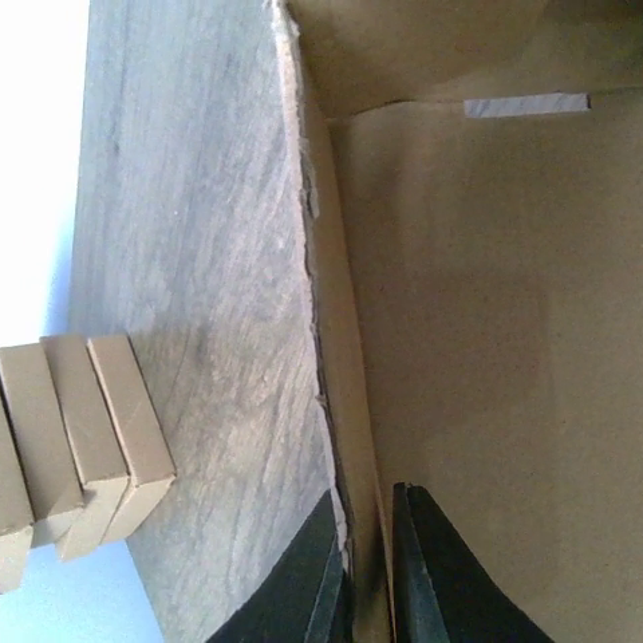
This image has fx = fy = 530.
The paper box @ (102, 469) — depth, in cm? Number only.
38.6
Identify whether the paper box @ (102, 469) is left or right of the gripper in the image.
left
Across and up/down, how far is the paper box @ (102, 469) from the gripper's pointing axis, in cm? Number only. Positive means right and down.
[-20.2, 18.8]
